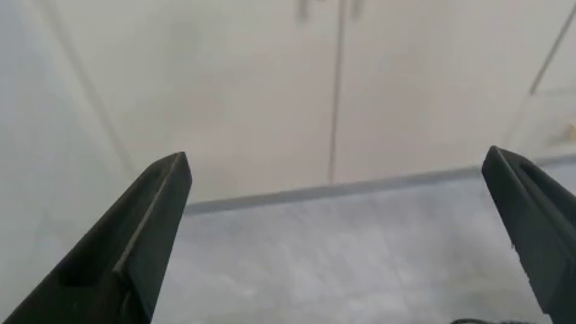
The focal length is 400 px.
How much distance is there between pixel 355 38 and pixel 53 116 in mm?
459

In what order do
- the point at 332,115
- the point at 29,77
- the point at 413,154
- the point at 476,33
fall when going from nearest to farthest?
1. the point at 29,77
2. the point at 476,33
3. the point at 332,115
4. the point at 413,154

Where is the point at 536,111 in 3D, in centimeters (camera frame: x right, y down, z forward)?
(51.4, -10.4, 80.7)

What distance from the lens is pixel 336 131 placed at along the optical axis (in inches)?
30.44

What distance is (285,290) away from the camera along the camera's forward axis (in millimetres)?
842

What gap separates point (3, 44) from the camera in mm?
502

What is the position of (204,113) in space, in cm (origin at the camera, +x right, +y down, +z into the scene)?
(-14.2, -8.3, 69.7)

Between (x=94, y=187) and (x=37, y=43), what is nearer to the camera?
(x=37, y=43)

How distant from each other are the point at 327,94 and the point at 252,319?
18.40 inches

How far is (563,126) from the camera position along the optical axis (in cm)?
85.1

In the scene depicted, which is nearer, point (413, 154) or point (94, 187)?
point (94, 187)

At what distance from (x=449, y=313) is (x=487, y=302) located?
0.283 ft

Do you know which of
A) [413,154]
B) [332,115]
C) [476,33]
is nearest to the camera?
[476,33]

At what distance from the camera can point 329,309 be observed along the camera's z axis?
0.806m

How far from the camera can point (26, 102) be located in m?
0.534

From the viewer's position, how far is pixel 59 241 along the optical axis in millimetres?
569

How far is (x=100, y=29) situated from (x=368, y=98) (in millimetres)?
435

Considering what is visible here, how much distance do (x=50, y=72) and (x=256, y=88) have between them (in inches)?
11.72

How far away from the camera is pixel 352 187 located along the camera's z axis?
0.997m

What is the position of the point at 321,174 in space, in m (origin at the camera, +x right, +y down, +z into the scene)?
(0.070, 0.027, 0.859)

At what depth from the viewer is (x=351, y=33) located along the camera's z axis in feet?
2.042

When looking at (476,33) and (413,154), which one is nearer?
(476,33)

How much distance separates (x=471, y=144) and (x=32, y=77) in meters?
0.802
